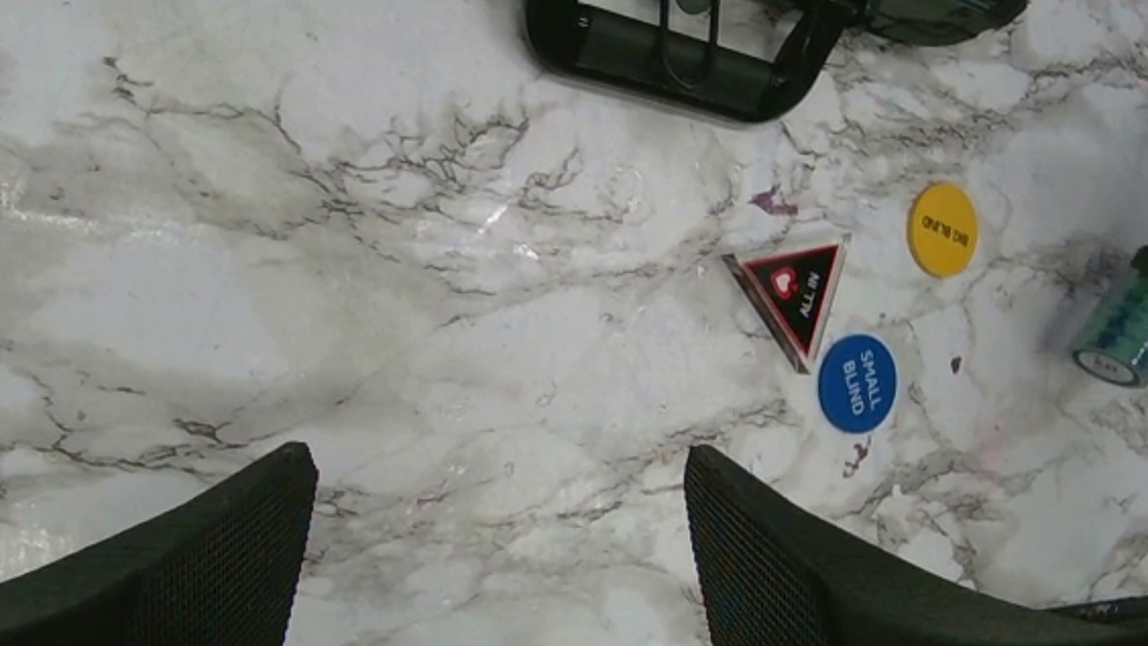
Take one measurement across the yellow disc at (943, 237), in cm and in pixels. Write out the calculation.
Physical size: about 4.7 cm
Edges: (943, 184), (943, 276)
Apparent size = 276 - 184 = 92 px
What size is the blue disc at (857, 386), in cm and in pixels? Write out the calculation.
Physical size: about 4.9 cm
Edges: (857, 335), (857, 433)
Apparent size = 433 - 335 = 98 px
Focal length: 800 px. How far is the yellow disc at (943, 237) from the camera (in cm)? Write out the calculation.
Depth = focal length * physical size / apparent size = 800 * 4.7 / 92 = 40.9 cm
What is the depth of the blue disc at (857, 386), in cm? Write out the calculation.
Depth = focal length * physical size / apparent size = 800 * 4.9 / 98 = 40.0 cm
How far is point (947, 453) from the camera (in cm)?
42.5
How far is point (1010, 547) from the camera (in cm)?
45.0
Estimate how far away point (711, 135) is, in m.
0.35
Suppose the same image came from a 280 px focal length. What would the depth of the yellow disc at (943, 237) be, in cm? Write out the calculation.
Depth = focal length * physical size / apparent size = 280 * 4.7 / 92 = 14.3 cm
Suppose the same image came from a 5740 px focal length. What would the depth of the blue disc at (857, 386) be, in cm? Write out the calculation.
Depth = focal length * physical size / apparent size = 5740 * 4.9 / 98 = 287.0 cm
